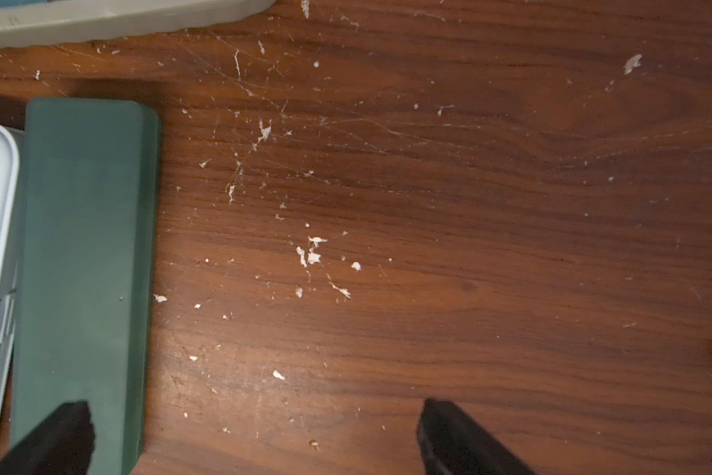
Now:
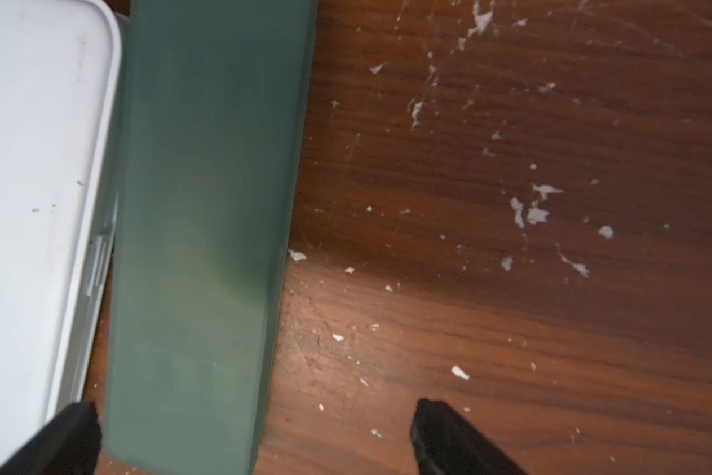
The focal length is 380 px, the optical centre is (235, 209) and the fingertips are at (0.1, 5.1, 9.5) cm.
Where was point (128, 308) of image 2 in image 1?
[28, 349]
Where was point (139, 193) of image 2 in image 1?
[37, 262]
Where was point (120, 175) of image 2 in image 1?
[21, 250]
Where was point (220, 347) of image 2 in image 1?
[97, 372]
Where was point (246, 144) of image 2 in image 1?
[108, 222]
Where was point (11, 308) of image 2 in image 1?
out of view
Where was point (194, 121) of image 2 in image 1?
[72, 208]
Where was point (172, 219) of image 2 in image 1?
[62, 278]
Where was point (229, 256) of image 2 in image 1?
[103, 302]
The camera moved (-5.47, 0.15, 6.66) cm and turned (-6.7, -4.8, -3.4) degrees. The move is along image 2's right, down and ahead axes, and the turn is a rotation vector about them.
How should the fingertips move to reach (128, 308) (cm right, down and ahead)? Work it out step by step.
Same point in image 1: (28, 349)
Lens distortion: small
Without the rotation = (28, 349) rotated by (6.7, 4.8, 3.4) degrees = (67, 285)
Disparity in x = 67 − 128 = -61 px
Pixels from centre = 67 − 235 = -168 px
Depth = (focal length × move right − pixels from centre × move ahead) / disparity = (380 × (-5.47) − (-168) × 6.66) / (-61) = (-2078.6 − (-1118.88)) / (-61) = -959.72 / (-61) = 15.7 cm
Right of the camera ≈ -4.4 cm
Down from the camera ≈ 3.8 cm
From the fingertips = (right, down, depth) − fingertips = (-4.4, 3.8, 15.7) − (0.1, 5.1, 9.5) = (-4.5, -1.3, 6.2) cm
Between the fingers? no
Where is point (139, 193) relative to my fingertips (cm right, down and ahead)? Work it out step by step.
Same point in image 1: (37, 262)
Lens distortion: small
Without the rotation = (37, 262) rotated by (6.7, 4.8, 3.4) degrees = (76, 206)
Disparity in x = 76 − 139 = -63 px
Pixels from centre = 76 − 235 = -159 px
Depth = (focal length × move right − pixels from centre × move ahead) / disparity = (380 × (-5.47) − (-159) × 6.66) / (-63) = (-2078.6 − (-1058.94)) / (-63) = -1019.66 / (-63) = 16.2 cm
Right of the camera = (x − centre x) × depth / focal length = (139 − 235) × 16.2 / 380 = -4.1 cm
Down from the camera = (y − centre y) × depth / focal length = (193 − 209) × 16.2 / 380 = -0.7 cm
From the fingertips = (right, down, depth) − fingertips = (-4.1, -0.7, 16.2) − (0.1, 5.1, 9.5) = (-4.2, -5.8, 6.7) cm
Between the fingers? no
